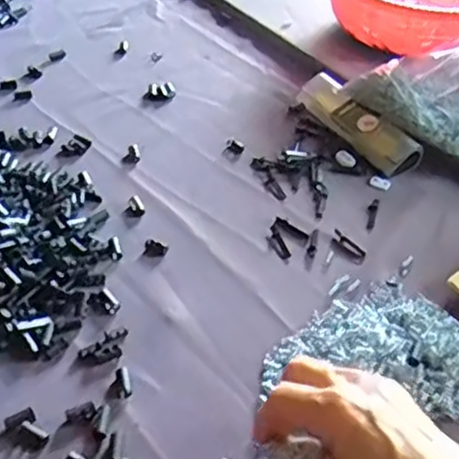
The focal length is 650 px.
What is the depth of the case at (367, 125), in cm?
67.6
